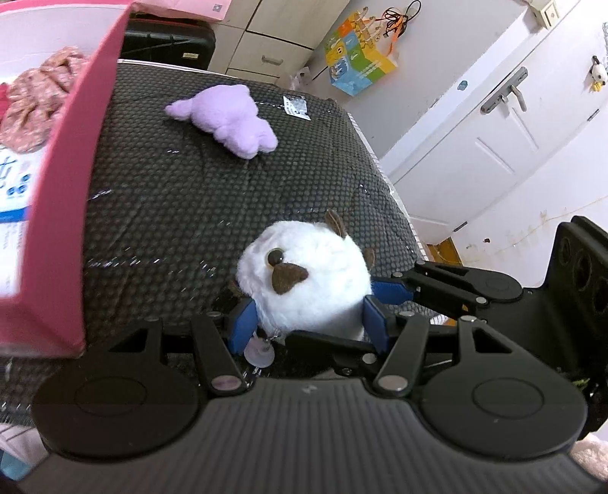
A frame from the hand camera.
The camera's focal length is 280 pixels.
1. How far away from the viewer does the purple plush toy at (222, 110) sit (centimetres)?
Somewhere near 24.7 centimetres.
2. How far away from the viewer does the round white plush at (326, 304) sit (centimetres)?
Somewhere near 13.7 centimetres.
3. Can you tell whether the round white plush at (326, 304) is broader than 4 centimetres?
yes
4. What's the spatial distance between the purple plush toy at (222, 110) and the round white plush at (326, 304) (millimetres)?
Close to 209 millimetres.
